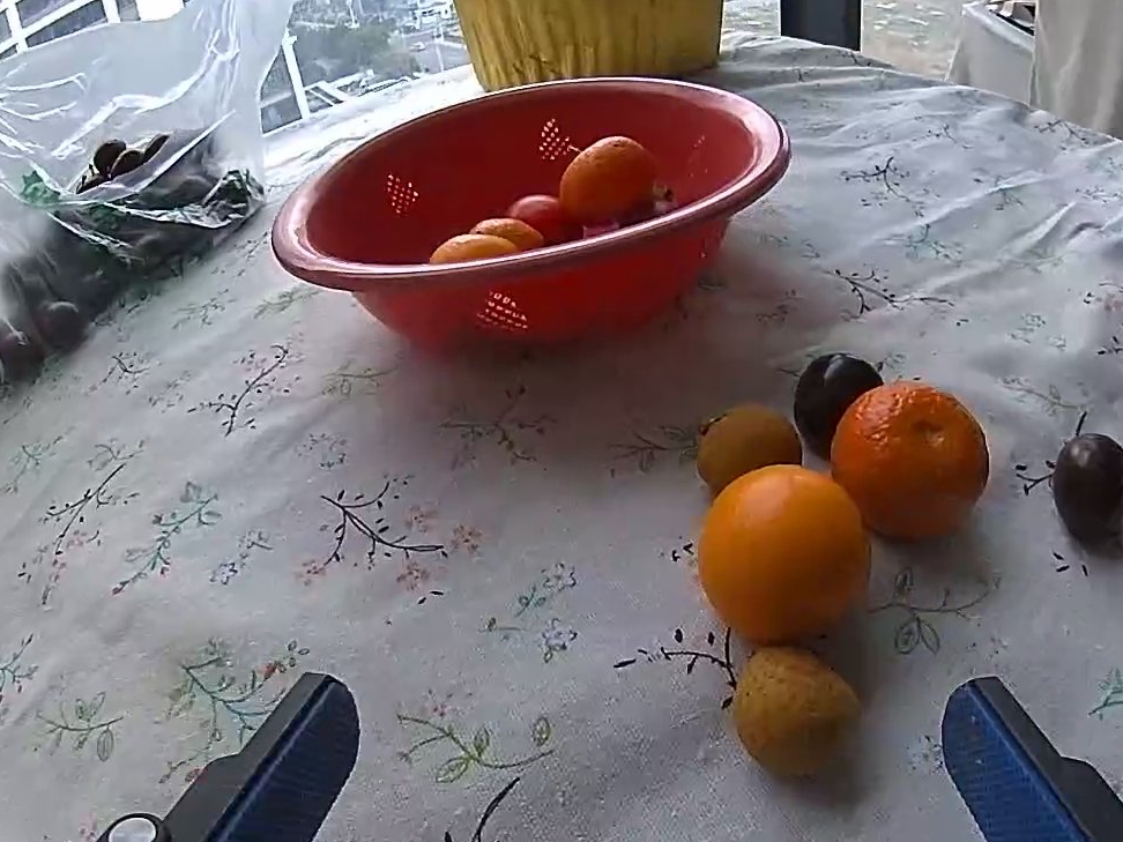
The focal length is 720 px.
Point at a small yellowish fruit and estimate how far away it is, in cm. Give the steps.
Position in the image: (795, 708)
Endpoints: (750, 757), (826, 665)
Span in pixels = sqrt((826 - 750)^2 + (757 - 665)^2) = 119 px
Physical span ≈ 2.3 cm
Depth = focal length * physical span / span in pixels = 720 * 2.3 / 119 = 13.9 cm
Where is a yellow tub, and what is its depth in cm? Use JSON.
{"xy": [590, 24], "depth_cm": 42.3}
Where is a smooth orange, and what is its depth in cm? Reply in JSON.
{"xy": [783, 552], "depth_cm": 14.1}
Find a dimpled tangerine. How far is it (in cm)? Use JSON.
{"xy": [908, 460], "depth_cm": 15.7}
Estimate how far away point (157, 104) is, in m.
0.352
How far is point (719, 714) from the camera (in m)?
0.152
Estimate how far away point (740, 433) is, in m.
0.182
